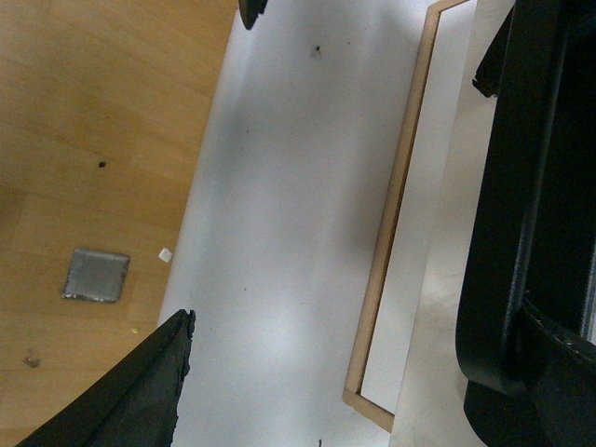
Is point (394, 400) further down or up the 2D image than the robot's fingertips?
down
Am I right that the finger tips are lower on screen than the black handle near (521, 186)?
yes
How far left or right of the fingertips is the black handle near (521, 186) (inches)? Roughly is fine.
right 2
